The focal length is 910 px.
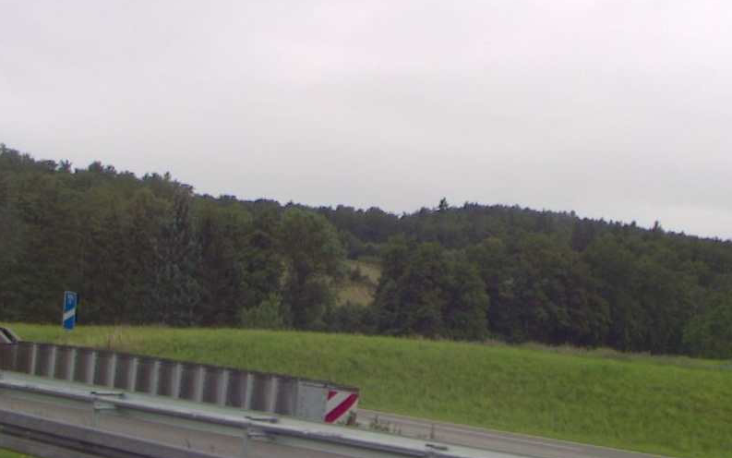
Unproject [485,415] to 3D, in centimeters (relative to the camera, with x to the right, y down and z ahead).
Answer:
(403, 602, 3011)

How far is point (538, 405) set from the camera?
30804 mm

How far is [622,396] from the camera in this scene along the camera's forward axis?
31.0m

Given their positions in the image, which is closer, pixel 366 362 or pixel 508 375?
pixel 508 375

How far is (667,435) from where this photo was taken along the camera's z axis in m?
27.8

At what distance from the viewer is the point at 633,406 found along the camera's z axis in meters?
30.2

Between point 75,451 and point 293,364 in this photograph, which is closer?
point 75,451

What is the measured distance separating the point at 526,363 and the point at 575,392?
132 inches

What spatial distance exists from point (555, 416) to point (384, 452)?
2177cm

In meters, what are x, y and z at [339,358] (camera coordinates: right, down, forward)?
(-1.06, 4.95, 36.00)

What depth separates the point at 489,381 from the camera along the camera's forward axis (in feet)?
108

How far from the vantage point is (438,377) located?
111ft

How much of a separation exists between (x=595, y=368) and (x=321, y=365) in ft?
34.5

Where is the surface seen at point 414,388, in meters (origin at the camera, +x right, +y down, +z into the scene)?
(1.80, 5.58, 32.82)

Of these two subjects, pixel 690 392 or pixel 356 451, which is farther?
pixel 690 392

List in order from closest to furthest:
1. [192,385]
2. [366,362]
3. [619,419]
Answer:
[192,385] < [619,419] < [366,362]

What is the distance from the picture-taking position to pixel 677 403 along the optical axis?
3013 cm

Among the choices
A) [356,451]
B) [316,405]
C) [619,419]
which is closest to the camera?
[356,451]

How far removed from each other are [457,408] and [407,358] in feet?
16.5

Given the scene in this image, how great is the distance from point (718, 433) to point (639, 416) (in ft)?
8.38

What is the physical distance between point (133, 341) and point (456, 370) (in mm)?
14848

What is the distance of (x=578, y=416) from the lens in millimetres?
29633

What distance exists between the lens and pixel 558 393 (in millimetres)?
31495
